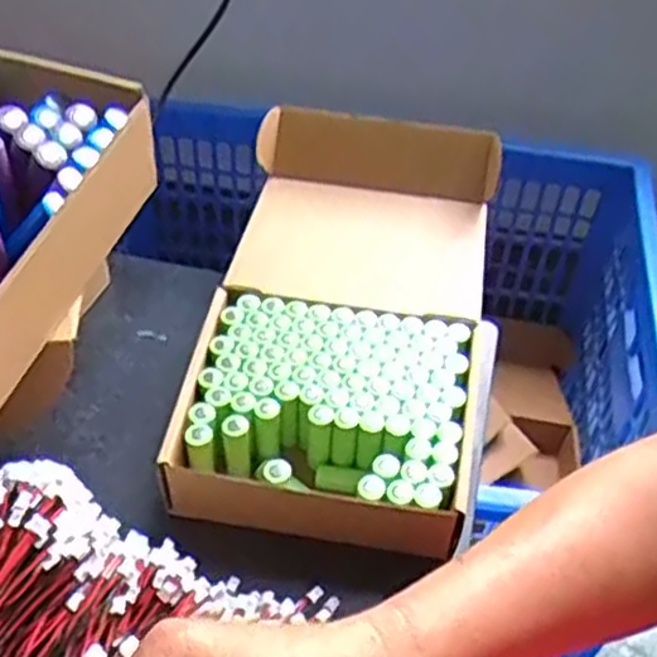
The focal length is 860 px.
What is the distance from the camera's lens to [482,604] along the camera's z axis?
29.9cm

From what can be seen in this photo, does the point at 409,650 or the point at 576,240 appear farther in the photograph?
the point at 576,240

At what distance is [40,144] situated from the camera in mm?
498

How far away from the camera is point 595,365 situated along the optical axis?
130.9 centimetres

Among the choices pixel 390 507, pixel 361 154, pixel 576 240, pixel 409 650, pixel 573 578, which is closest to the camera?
pixel 409 650

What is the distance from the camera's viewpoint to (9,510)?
1.338 ft

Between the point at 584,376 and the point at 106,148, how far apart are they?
1041 millimetres

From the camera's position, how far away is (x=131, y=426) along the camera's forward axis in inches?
20.96

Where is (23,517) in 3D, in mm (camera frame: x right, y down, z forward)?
(-143, 89, 408)

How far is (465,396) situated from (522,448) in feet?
2.973

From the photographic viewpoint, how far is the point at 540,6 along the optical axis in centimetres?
87.3

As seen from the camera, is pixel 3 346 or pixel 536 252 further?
pixel 536 252

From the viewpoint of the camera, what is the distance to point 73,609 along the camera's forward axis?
39.8 centimetres

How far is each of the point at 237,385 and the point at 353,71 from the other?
3.647 ft

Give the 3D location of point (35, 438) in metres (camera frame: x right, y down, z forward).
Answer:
(-0.179, 0.067, 0.531)

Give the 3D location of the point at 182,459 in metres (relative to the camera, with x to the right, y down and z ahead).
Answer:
(-0.078, 0.070, 0.460)

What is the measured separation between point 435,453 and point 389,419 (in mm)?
34

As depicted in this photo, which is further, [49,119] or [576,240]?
[576,240]

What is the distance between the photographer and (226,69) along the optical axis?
5.742ft

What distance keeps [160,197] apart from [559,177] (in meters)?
0.698

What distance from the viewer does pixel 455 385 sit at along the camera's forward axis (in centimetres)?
48.8

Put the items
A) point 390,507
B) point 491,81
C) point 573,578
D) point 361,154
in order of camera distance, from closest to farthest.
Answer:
point 573,578 < point 390,507 < point 361,154 < point 491,81

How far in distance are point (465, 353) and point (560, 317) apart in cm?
109.1
